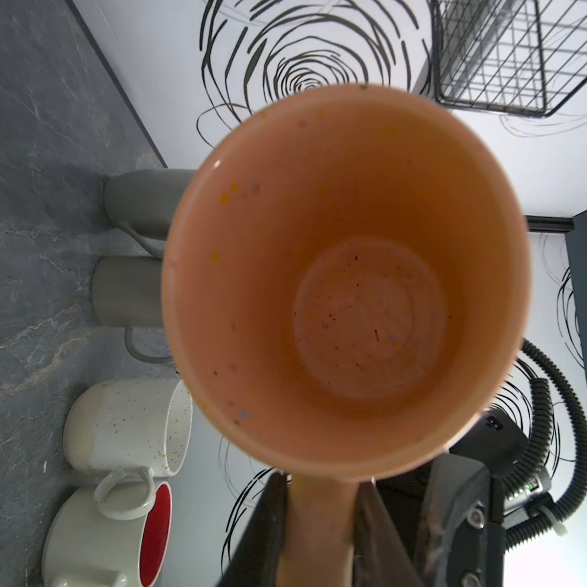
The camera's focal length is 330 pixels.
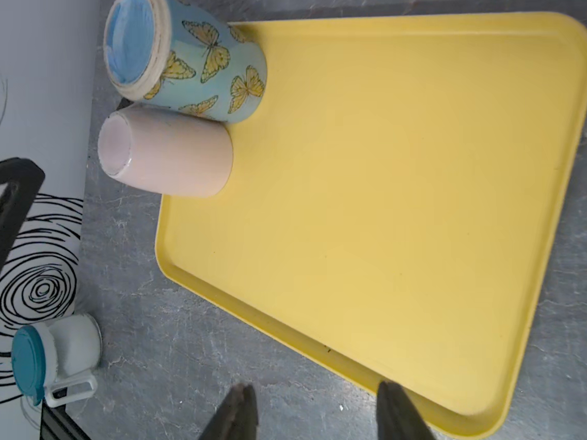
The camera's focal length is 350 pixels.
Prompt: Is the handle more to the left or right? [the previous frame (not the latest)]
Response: Left

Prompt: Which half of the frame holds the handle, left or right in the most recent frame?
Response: Left

